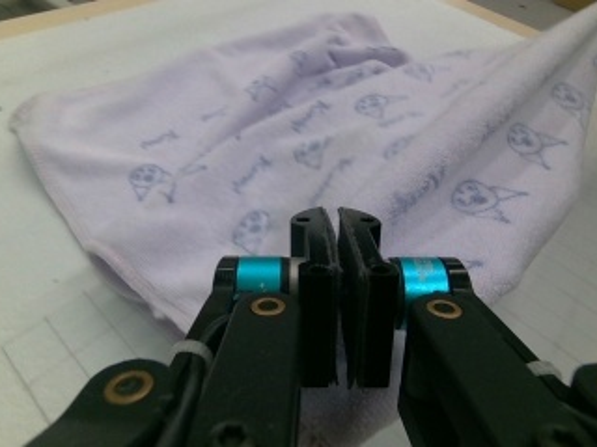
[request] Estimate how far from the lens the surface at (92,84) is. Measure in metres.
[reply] 0.309 metres
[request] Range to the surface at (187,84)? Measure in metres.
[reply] 0.327 metres
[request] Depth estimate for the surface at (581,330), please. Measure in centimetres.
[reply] 22.4 centimetres
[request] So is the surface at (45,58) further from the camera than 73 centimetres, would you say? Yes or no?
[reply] no
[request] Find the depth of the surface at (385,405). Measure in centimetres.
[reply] 8.9 centimetres
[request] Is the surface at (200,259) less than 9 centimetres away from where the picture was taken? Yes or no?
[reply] no
